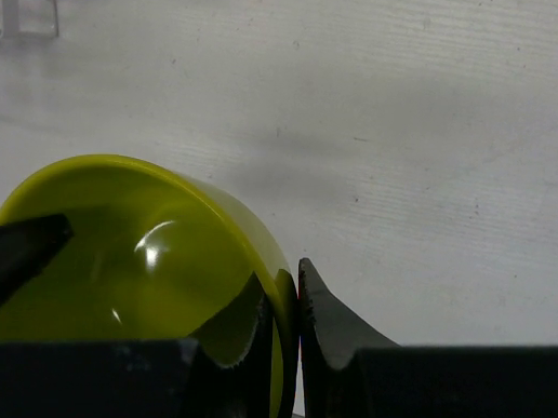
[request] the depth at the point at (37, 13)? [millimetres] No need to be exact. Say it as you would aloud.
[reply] three hundred sixty millimetres
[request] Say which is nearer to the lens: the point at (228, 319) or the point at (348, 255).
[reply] the point at (228, 319)
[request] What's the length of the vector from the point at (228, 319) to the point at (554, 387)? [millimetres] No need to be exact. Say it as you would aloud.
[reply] seventy millimetres
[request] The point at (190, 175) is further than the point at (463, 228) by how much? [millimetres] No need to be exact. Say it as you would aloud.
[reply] fifty-seven millimetres
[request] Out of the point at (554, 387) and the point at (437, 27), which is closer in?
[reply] the point at (554, 387)
